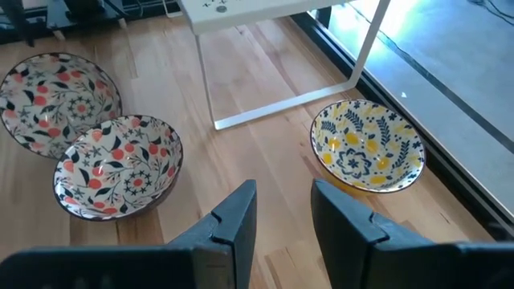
(1) distance camera the yellow-patterned bowl near (368,149)
Use millimetres. Answer in JSON.
Solution: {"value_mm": 319}
(2) Determine if the end effector, advanced 100 mm along its pointing direction, would still be short of the red-patterned bowl near (120,164). Answer in JSON.
Solution: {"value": true}
(3) Estimate the left/right move needed to align the gripper with the red-patterned bowl near (120,164). Use millimetres. Answer in JSON. Use signs: + is right.
Solution: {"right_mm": -170}
(4) In which lateral direction, left or right, does the yellow-patterned bowl near (368,149) sit relative to the gripper? Answer in JSON.
Solution: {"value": "right"}
